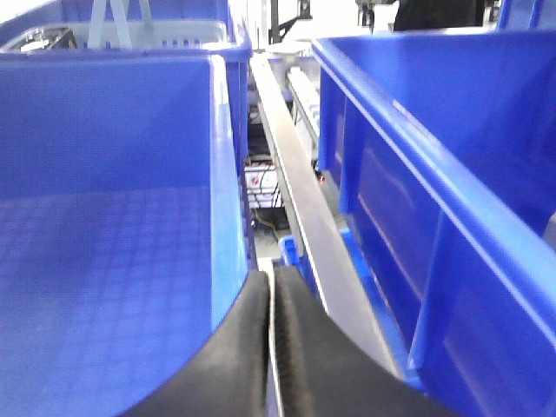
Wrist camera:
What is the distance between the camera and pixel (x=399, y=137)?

~272 millimeters

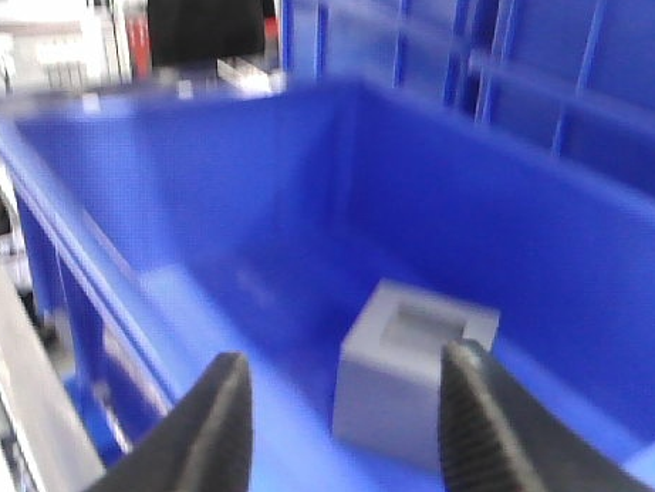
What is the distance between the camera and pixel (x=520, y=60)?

~726 millimeters

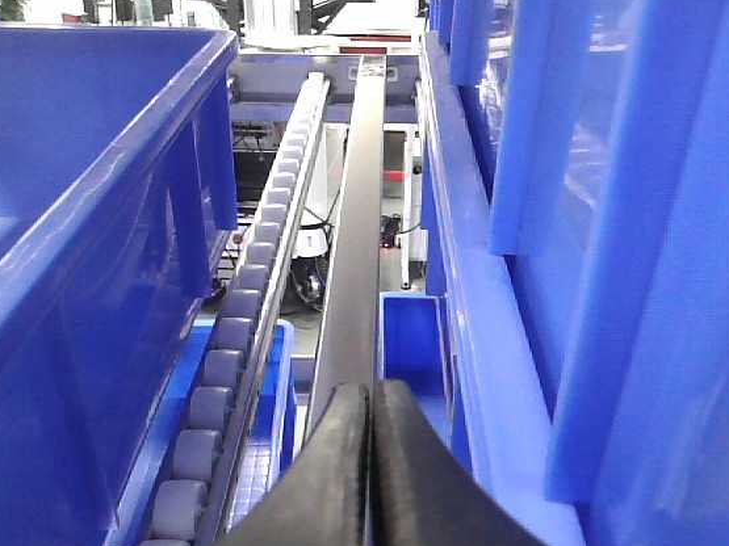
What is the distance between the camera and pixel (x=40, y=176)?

~562 millimeters

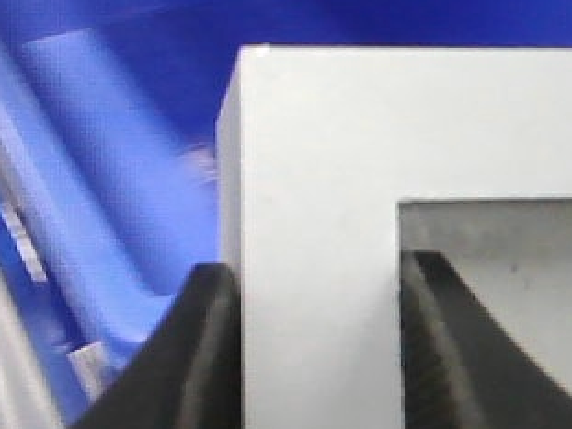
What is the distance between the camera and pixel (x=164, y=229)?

~552 millimeters

